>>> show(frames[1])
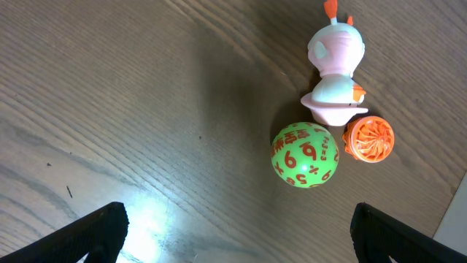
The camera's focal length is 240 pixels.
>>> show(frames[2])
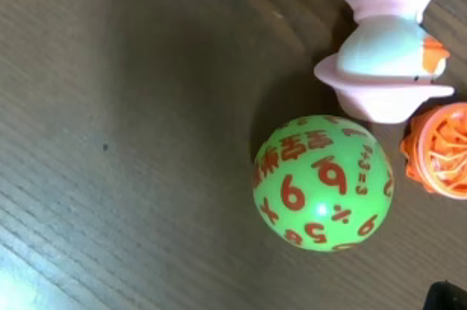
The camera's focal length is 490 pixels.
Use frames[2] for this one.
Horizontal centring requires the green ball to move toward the left.
